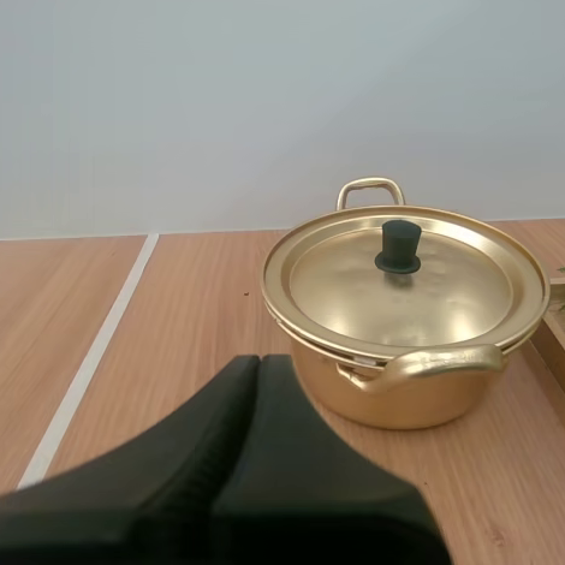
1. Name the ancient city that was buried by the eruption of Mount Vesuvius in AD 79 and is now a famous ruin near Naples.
Pompeii
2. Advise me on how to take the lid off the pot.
Grip the knob in the middle of the lid and lift it straight up.
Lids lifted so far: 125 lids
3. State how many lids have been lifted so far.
So far, 125 lids have been lifted.
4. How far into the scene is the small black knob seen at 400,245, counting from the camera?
26.8 centimetres
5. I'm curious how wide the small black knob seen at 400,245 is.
2.1 centimetres
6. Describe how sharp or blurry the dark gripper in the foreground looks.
The dark gripper in the foreground looks blurry and out of focus.
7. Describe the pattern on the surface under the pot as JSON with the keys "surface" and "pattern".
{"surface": "tabletop", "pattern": "wood grain"}
